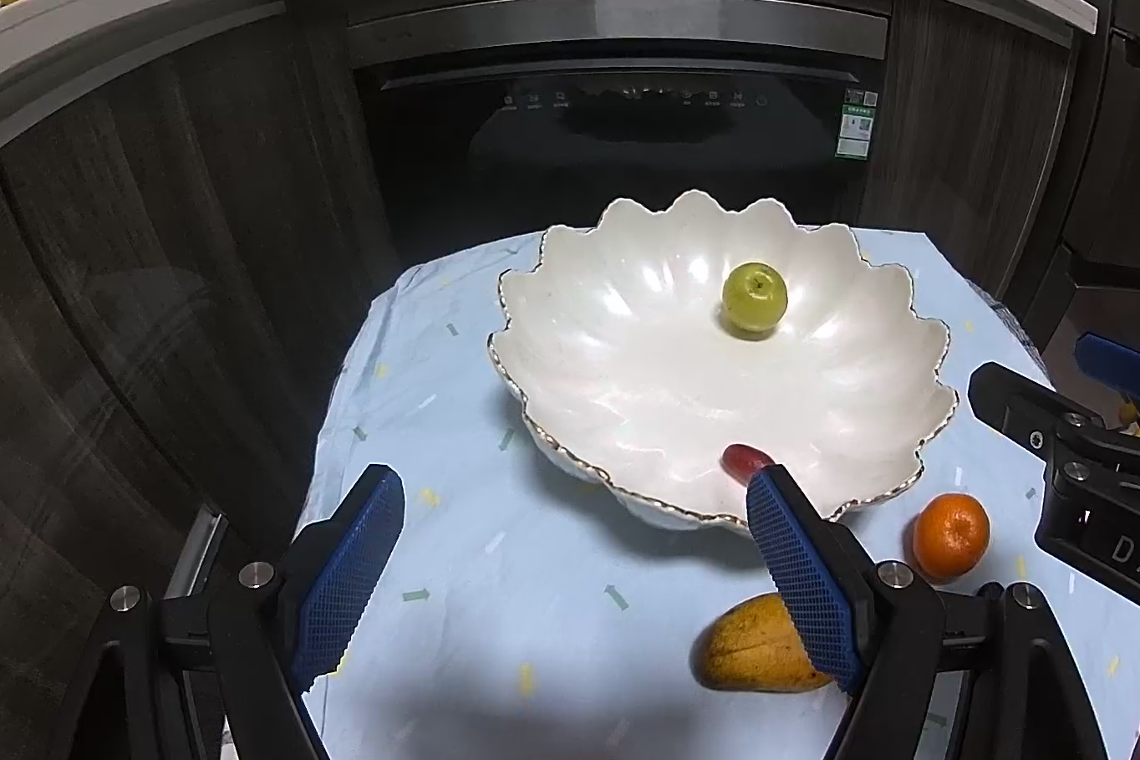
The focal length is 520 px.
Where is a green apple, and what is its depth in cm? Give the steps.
Position in the image: (755, 298)
Opposite edges: (755, 262), (755, 332)
Apparent size = 332 - 262 = 70 px
Real size ≈ 4.9 cm
Depth = focal length × real size / apparent size = 520 × 4.9 / 70 = 36.4 cm
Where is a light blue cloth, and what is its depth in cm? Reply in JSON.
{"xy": [546, 645], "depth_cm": 21.2}
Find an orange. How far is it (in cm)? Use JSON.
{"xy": [949, 540], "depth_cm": 19.7}
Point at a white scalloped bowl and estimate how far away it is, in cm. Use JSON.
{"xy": [629, 378], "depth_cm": 33.4}
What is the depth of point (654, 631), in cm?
21.5
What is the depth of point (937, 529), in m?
0.204
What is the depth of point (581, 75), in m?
0.478
